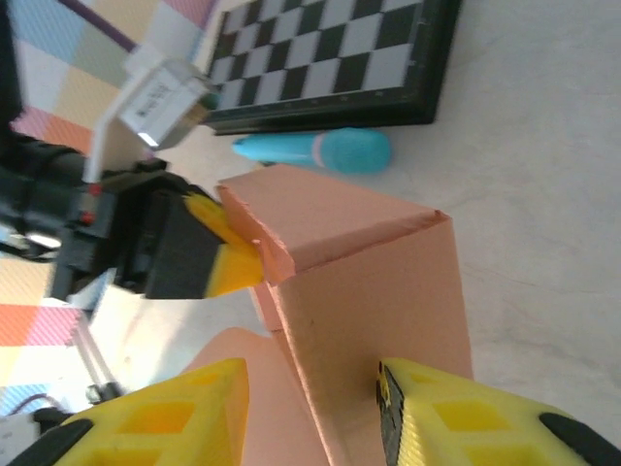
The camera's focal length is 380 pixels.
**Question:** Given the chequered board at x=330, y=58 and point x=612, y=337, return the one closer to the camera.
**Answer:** point x=612, y=337

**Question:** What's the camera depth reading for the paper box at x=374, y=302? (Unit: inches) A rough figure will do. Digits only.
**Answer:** 4

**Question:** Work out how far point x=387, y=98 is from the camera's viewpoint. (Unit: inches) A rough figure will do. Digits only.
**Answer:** 13

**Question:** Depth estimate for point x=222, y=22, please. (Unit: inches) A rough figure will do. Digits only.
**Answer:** 22

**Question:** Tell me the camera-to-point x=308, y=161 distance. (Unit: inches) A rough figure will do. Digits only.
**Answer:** 16

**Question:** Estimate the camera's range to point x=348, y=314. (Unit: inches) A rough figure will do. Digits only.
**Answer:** 4

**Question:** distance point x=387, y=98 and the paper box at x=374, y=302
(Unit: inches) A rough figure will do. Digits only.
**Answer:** 11

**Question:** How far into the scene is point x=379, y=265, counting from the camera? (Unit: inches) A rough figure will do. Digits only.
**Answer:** 4

